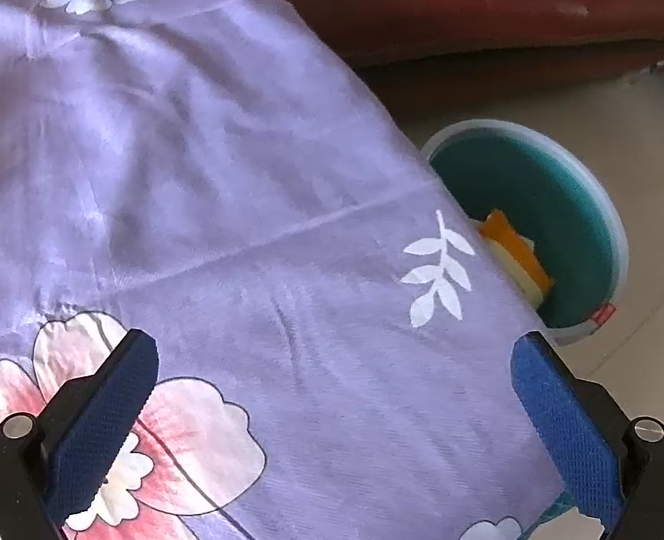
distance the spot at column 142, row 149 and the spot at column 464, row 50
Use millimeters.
About 631 millimetres.
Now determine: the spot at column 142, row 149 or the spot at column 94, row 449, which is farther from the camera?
The spot at column 142, row 149.
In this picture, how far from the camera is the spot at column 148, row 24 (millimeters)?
About 316 millimetres.
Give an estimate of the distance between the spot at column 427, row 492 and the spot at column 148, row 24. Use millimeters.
About 401 millimetres.
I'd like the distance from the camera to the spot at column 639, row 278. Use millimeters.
About 891 millimetres.
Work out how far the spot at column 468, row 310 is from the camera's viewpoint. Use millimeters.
About 244 millimetres.
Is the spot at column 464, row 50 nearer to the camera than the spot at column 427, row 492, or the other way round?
The spot at column 427, row 492.
